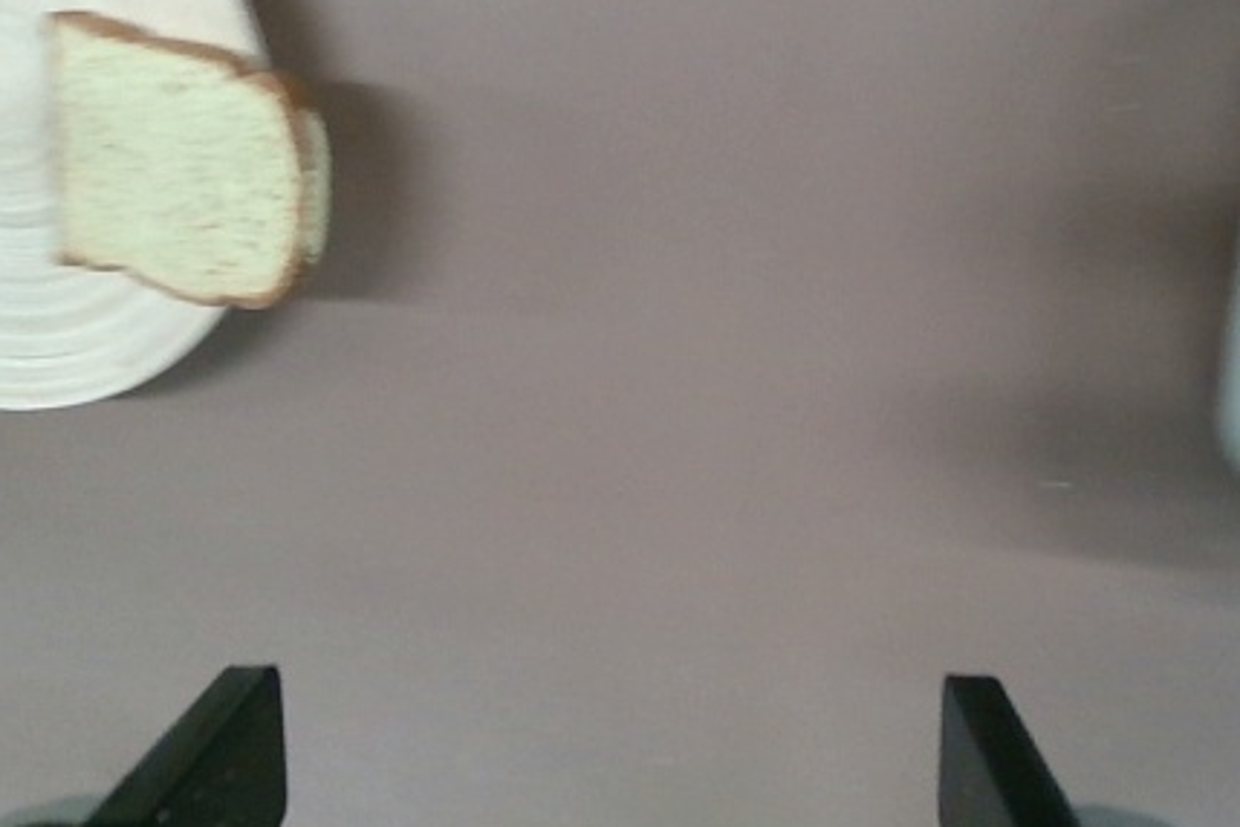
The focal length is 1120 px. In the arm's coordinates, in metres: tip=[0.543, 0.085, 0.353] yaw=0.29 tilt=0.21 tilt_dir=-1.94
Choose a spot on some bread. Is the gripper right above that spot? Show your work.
Bread: at (189, 148)
Spot straight below the gripper: (766, 203)
Error right in the image: about -0.244 m
Error up in the image: about 0.031 m
Image right, in the arm's axes = (cos(yaw), sin(yaw)) = (cos(0.29), sin(0.29)) = (0.958, 0.286)
Image up, in the arm's axes = (-sin(yaw), cos(yaw)) = (-0.286, 0.958)
Move = error right * image right + error up * image up = -0.244 * (0.958, 0.286) + 0.031 * (-0.286, 0.958) = (-0.243, -0.040) m
Target = tip + move = (0.543, 0.085) + (-0.243, -0.040) = (0.300, 0.045) m
Length of the move = sqrt((-0.243)^2 + (-0.040)^2) = 0.246 m
Lined up (within 0.02 m)? 0.246 >= 0.02, so no
